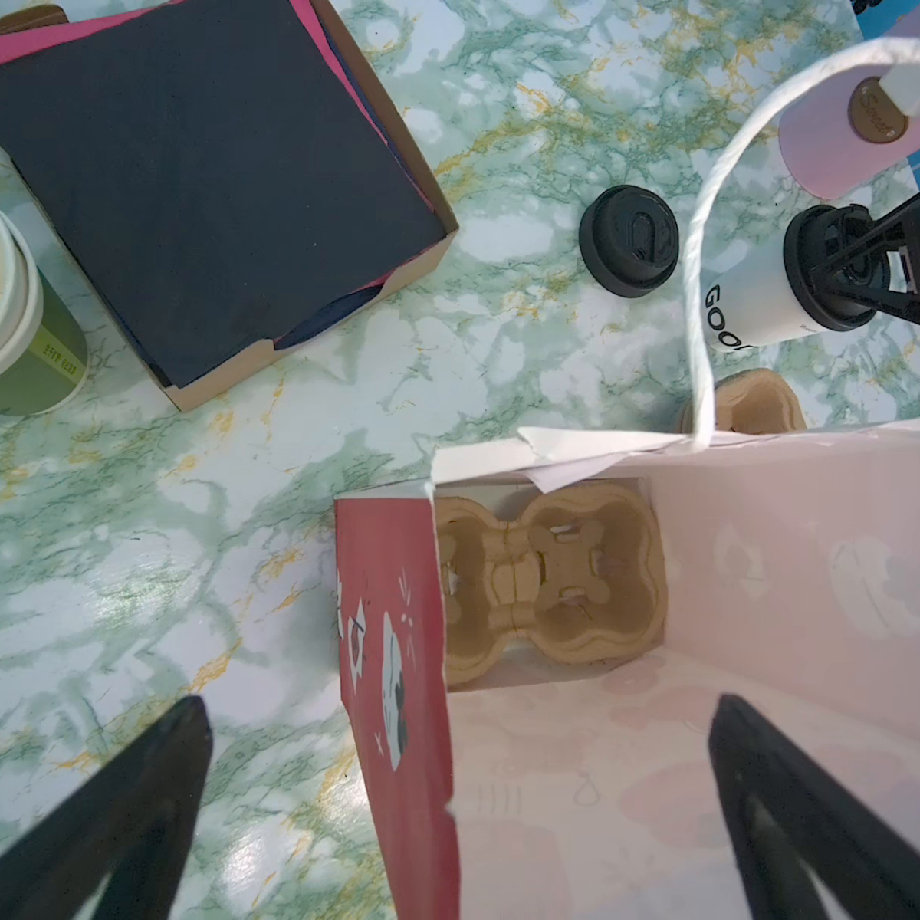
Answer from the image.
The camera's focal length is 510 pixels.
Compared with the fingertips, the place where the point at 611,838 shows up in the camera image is lower.
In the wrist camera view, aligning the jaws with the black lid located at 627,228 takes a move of 15 centimeters to the right and 4 centimeters up.
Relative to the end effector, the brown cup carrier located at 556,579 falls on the right.
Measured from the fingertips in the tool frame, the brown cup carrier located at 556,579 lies 8 centimeters to the right, 17 centimeters down and 23 centimeters forward.
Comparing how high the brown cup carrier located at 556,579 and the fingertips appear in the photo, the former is higher.
